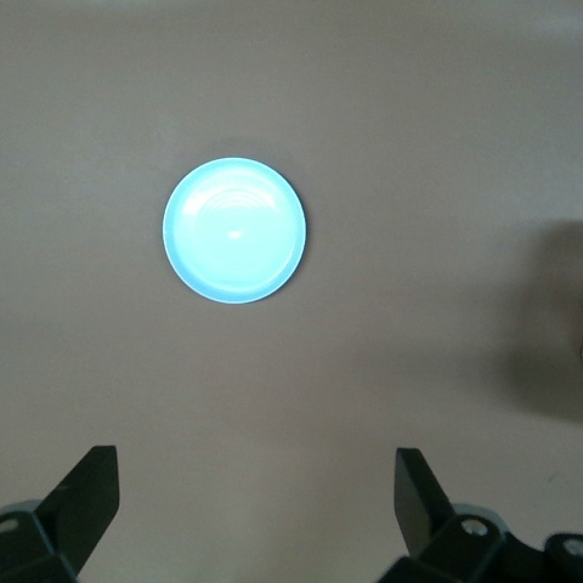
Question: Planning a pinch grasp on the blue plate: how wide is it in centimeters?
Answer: roughly 18.4 centimetres

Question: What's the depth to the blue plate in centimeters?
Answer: roughly 61.0 centimetres

